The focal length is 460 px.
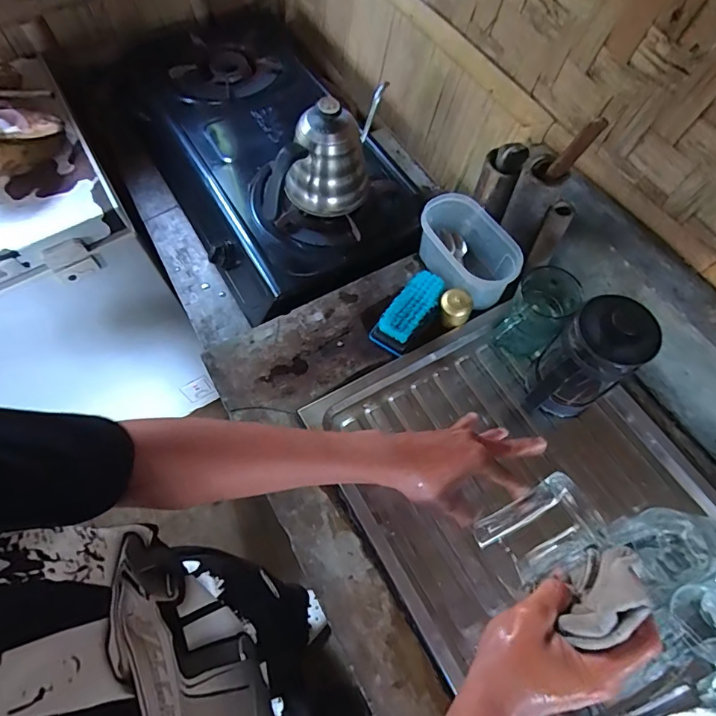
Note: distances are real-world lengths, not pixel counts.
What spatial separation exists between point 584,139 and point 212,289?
624 millimetres

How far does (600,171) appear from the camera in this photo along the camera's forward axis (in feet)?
2.113

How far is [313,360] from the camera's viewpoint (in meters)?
0.657

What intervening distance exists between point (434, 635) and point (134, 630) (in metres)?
0.334

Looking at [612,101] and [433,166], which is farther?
[433,166]

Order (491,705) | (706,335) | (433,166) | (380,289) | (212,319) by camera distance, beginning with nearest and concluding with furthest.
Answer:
(491,705)
(706,335)
(380,289)
(212,319)
(433,166)

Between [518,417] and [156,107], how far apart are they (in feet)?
3.216

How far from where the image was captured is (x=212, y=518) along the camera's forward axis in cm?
141.5

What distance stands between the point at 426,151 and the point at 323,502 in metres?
0.708

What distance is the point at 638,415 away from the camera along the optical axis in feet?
2.922

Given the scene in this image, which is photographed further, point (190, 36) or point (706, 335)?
point (190, 36)

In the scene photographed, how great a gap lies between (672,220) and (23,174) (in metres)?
1.005

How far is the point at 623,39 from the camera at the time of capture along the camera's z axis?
552 millimetres

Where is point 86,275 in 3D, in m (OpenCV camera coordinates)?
(-0.514, -0.156, 0.877)

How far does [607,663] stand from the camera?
31.7cm

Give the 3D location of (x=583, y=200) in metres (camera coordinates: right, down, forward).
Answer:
(0.311, -0.217, 0.638)

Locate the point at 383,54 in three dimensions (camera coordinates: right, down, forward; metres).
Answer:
(0.053, -0.623, 0.951)

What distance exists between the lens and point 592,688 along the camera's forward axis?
1.034 ft

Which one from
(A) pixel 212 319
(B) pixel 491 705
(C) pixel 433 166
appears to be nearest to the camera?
(B) pixel 491 705

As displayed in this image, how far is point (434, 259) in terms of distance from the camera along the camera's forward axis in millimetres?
712

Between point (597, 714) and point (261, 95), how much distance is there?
1098 millimetres

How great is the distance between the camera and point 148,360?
1.120 meters

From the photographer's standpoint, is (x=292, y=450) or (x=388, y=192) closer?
(x=292, y=450)
